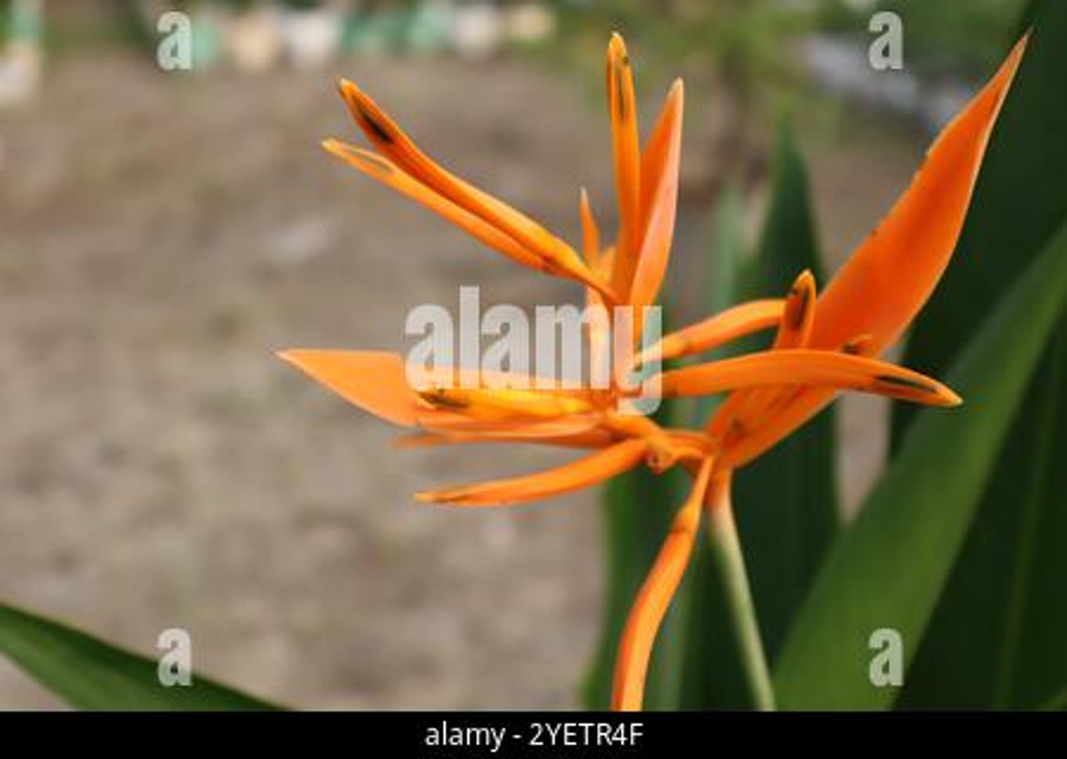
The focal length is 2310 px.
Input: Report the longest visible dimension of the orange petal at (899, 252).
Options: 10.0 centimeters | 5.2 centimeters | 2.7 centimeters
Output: 10.0 centimeters
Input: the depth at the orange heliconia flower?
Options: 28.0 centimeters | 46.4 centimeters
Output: 46.4 centimeters
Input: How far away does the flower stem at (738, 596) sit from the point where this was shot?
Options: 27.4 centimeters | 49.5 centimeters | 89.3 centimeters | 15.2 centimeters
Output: 49.5 centimeters
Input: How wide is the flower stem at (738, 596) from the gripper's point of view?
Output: 0.5 centimeters
